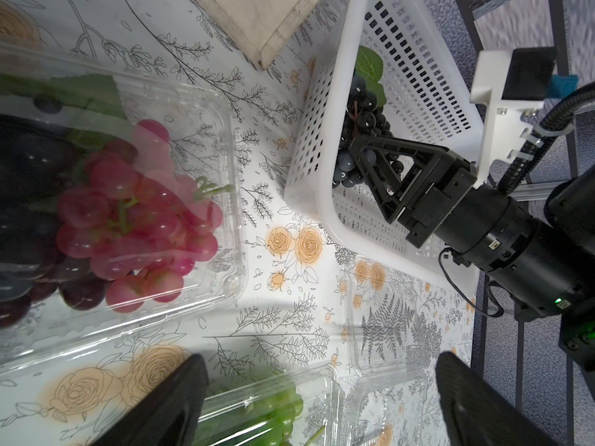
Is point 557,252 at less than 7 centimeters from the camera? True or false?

false

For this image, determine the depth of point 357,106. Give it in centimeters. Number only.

22.7

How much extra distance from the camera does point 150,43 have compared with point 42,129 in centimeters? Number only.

8.4

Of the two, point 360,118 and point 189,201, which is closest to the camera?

point 189,201

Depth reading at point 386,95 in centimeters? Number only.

34.8

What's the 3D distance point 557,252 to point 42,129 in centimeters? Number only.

29.2

